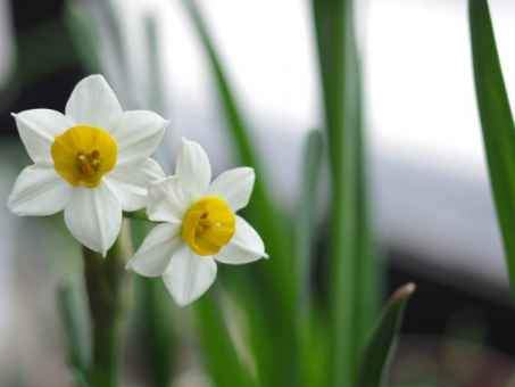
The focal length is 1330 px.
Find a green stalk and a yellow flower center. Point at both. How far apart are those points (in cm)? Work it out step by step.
Green stalk: pixel (308, 213), depth ≈ 38.0 cm
Yellow flower center: pixel (84, 155), depth ≈ 26.5 cm
Gap in the image plane ≈ 5.5 cm
Depth gap = 38.0 − 26.5 = 11.5 cm
Distance = √(gap in the image plane² + depth gap²) = √(5.5² + 11.5²) = 12.7 cm
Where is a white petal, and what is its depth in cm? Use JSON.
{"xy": [94, 217], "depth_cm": 26.6}
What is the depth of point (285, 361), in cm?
39.2
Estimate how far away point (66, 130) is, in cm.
27.4
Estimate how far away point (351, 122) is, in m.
0.378
